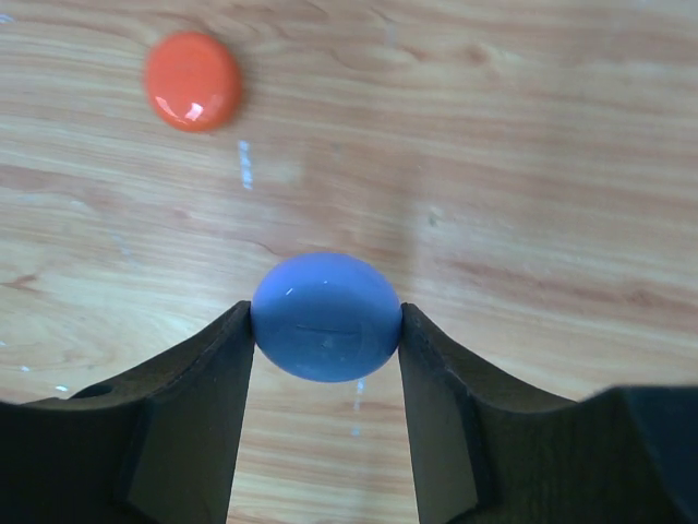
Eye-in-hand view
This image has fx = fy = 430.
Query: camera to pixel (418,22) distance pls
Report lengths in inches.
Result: Approximately 8.6 in
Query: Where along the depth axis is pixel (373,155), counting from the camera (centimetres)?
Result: Approximately 23.1 cm
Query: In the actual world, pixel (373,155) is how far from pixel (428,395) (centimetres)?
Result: Approximately 15.8 cm
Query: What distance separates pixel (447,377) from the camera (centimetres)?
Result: Approximately 8.6 cm
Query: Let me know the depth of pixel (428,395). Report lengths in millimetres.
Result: Approximately 100 mm
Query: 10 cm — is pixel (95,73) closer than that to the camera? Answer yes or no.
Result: No
